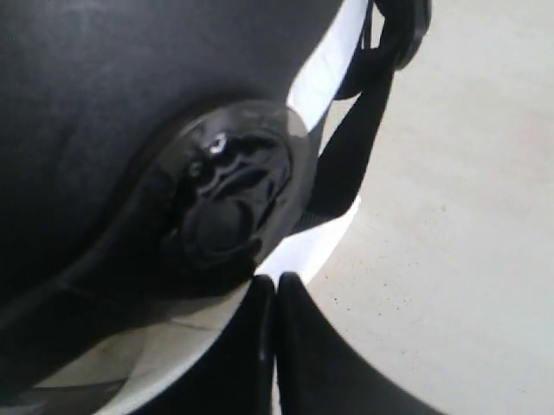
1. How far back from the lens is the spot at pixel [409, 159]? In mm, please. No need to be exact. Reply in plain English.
Roughly 398 mm from the viewpoint.
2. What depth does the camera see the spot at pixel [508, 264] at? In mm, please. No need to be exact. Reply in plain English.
It's 351 mm away.
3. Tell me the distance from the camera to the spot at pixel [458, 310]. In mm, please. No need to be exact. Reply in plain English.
It's about 348 mm away.
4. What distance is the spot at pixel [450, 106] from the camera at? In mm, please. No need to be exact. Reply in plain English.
Estimated at 405 mm.
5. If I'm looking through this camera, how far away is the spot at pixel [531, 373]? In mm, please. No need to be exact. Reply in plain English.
Roughly 323 mm from the viewpoint.
